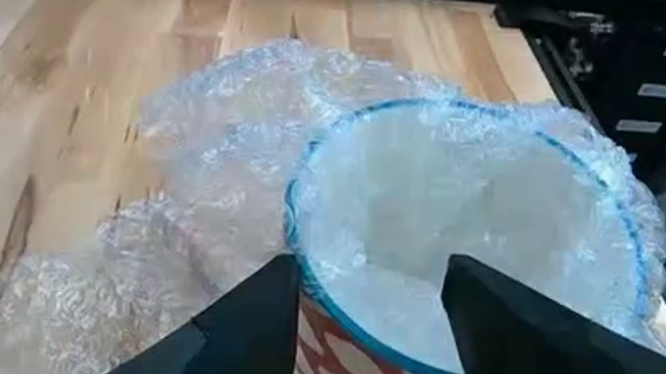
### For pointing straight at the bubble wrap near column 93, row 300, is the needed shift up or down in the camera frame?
down

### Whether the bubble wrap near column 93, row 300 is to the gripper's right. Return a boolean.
False

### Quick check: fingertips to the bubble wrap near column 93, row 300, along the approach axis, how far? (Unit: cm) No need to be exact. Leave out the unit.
7

